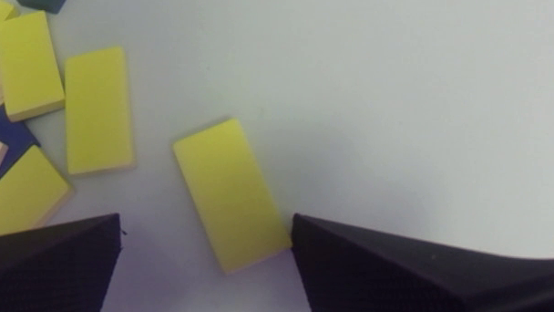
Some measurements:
The camera sees the single yellow brick seen at [228, 192] at a depth of 0.12 m.
The camera sees the spot at pixel [296, 31] at a depth of 0.14 m.
The camera sees the spot at pixel [58, 196] at a depth of 0.11 m.
